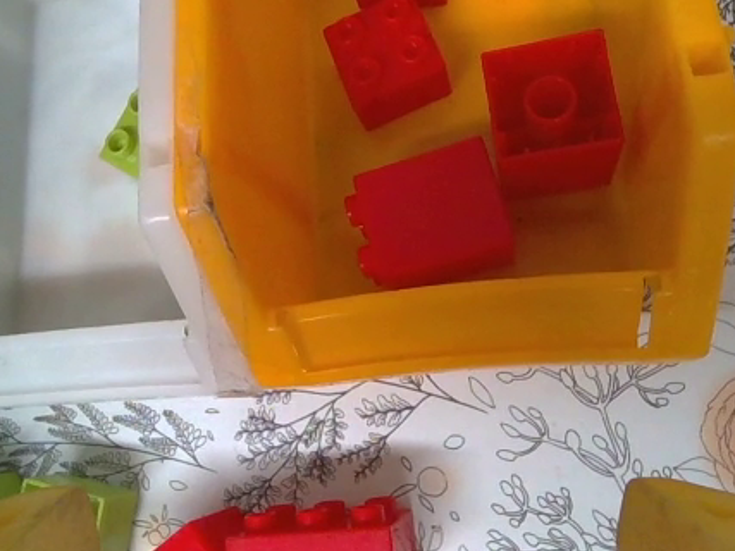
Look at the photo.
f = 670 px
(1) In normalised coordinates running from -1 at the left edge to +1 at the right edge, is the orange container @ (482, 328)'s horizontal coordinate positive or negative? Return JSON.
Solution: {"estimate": "positive"}
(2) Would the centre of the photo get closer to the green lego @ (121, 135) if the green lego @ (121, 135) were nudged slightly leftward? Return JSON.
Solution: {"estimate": "no"}
